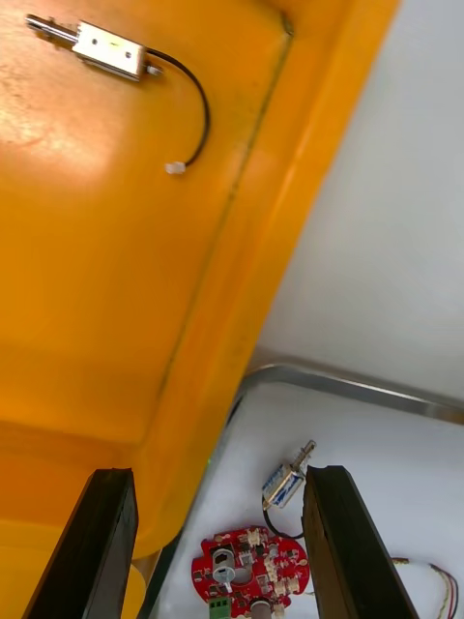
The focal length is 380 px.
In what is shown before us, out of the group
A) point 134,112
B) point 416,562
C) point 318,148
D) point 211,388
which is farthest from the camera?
point 416,562

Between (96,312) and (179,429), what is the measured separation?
0.084m

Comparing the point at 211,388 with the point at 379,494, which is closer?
the point at 211,388

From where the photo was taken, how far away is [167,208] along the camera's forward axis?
21.3cm

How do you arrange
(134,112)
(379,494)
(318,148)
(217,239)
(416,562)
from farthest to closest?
(416,562) → (379,494) → (217,239) → (134,112) → (318,148)

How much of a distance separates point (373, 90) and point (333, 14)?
7.0 cm

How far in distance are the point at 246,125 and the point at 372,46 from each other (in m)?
0.076

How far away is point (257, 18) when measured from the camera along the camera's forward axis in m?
0.193

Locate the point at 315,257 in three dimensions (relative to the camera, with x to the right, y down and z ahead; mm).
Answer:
(58, -27, 240)

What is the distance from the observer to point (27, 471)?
0.677ft

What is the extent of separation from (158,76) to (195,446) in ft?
0.612

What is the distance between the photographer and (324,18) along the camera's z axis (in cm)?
16.6

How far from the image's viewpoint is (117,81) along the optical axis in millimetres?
191

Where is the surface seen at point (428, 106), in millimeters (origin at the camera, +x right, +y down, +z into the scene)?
(123, -116, 225)

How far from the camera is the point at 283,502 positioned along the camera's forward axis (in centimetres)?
27.1

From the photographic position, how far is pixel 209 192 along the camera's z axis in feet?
0.703

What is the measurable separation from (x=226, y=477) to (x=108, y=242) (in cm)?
18.1

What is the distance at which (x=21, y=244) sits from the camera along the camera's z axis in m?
0.204

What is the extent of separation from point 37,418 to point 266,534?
0.185m

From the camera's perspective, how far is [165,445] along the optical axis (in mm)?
205

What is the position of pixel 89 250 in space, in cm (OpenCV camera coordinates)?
(-7.5, -2.7, 21.2)

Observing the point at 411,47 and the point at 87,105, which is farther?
the point at 411,47

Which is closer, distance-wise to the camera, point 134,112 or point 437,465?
point 134,112
